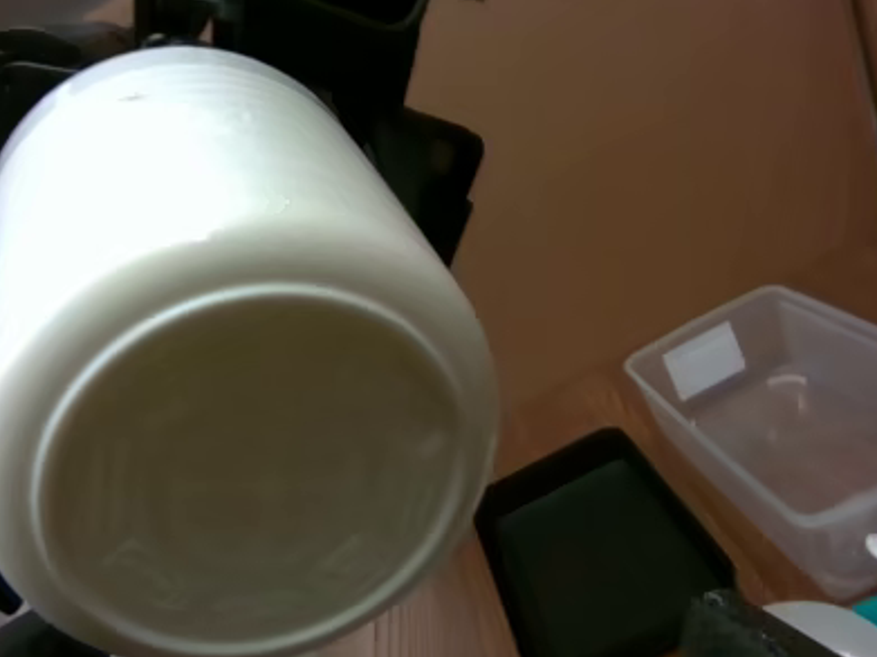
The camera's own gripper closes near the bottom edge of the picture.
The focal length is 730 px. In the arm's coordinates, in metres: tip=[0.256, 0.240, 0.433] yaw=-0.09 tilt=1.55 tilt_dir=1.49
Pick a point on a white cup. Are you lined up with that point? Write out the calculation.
White cup: pixel (232, 400)
Where the gripper would land, going straight down: (396, 626)
Gap right in the picture ≈ 0.003 m
Gap up in the picture ≈ -0.011 m (measured in the arm's xy plane; from this camera angle, the point appears above the landing spot)
Picture right, in the arm's axes = (cos(yaw), sin(yaw)) = (cos(-0.09), sin(-0.09)) = (0.996, -0.090)
Picture up, in the arm's axes = (-sin(yaw), cos(yaw)) = (0.090, 0.996)
Move = gap right · picture right + gap up · picture up = 0.003 · (0.996, -0.090) + (-0.011) · (0.090, 0.996) = (0.002, -0.011) m
Target = tip + move = (0.256, 0.240) + (0.002, -0.011) = (0.258, 0.229) m
Length of the move = √(0.002² + (-0.011)²) = 0.011 m
Lined up (within 0.02 m)? 0.011 < 0.02, so yes
